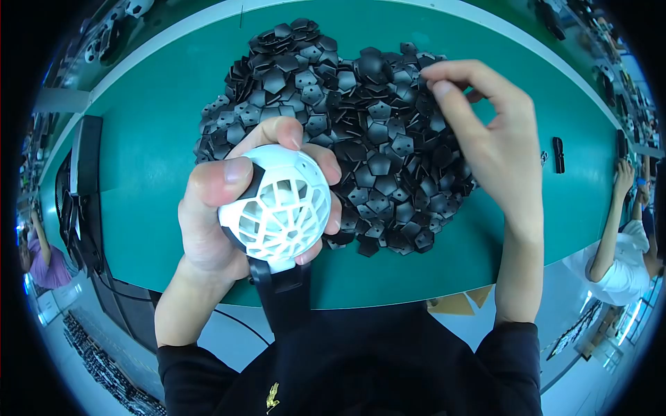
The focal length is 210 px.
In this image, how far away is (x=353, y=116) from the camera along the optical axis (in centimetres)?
16.0

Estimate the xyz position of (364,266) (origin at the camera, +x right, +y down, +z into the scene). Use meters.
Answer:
(0.018, 0.054, 0.206)

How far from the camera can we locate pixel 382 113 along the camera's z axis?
0.164 metres

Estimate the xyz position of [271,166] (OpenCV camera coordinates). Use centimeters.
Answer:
(-3.3, -2.0, 8.8)

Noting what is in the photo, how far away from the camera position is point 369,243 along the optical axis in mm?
200

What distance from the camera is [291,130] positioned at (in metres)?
0.098

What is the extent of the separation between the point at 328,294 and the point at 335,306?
1.7 cm

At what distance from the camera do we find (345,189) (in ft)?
0.558

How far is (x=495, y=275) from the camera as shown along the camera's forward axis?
0.214 m

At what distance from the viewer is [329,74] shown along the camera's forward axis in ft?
0.505

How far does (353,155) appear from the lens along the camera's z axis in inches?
6.66

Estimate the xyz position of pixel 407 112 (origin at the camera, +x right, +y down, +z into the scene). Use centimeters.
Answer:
(5.3, -8.6, 16.7)

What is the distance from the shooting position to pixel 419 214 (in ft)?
0.602
